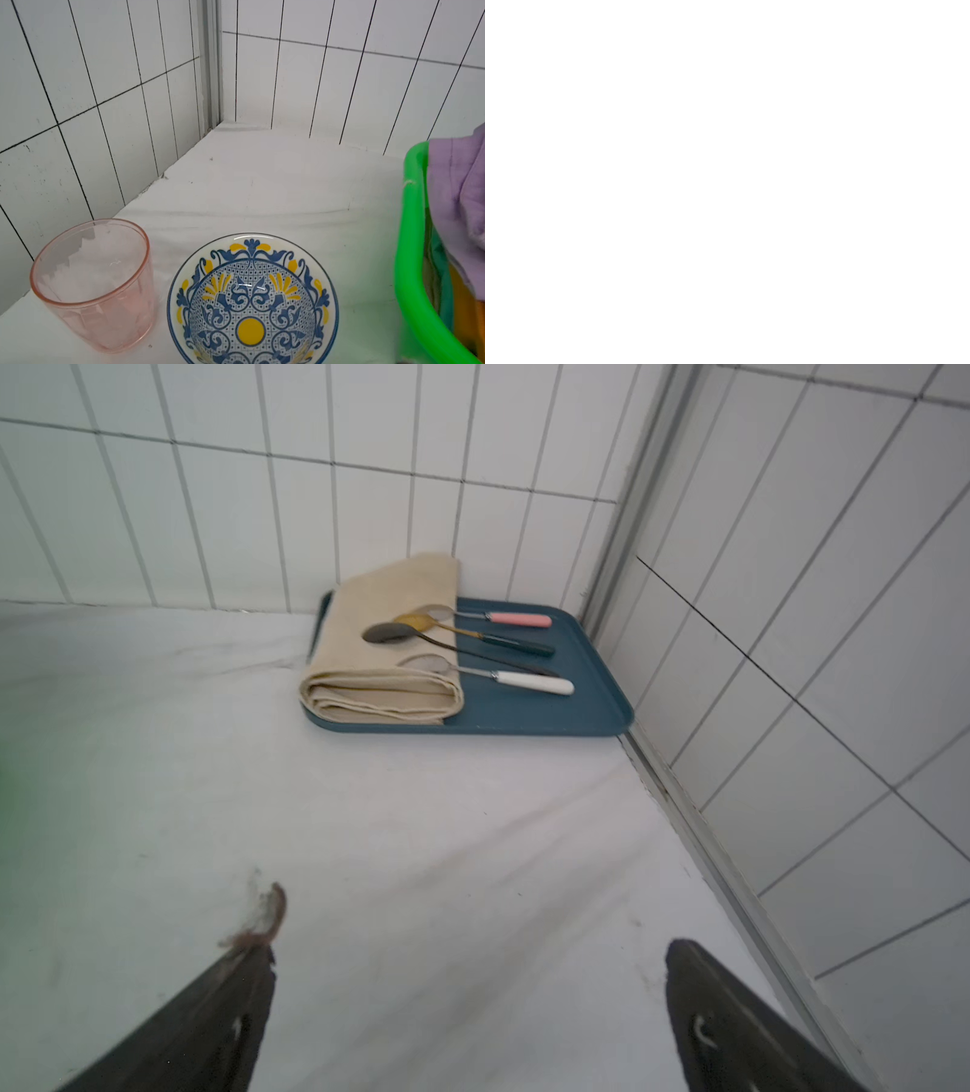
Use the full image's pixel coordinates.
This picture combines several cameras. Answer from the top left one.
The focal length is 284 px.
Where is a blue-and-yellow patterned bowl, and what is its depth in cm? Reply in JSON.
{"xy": [253, 312], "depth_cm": 23.7}
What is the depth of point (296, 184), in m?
0.415
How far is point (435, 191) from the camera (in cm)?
23.2
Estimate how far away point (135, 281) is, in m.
0.191
